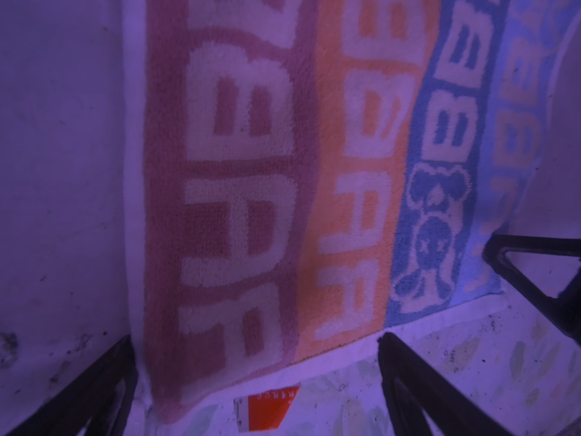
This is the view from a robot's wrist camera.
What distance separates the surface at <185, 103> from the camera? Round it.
Roughly 8 cm.
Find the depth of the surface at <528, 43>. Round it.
Roughly 16 cm.
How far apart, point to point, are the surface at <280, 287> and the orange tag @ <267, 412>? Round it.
Roughly 6 cm.
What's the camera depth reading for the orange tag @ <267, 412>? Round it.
Roughly 12 cm.
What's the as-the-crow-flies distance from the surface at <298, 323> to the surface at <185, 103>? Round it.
Roughly 10 cm.
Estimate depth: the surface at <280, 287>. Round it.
Roughly 11 cm.
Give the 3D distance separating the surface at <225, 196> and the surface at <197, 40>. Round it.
Roughly 5 cm.
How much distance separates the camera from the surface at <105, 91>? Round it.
Roughly 7 cm.
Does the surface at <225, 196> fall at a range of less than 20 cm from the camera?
Yes.
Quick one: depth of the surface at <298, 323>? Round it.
Roughly 11 cm.
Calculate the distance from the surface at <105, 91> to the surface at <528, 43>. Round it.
Roughly 23 cm.
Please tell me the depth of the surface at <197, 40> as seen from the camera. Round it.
Roughly 7 cm.
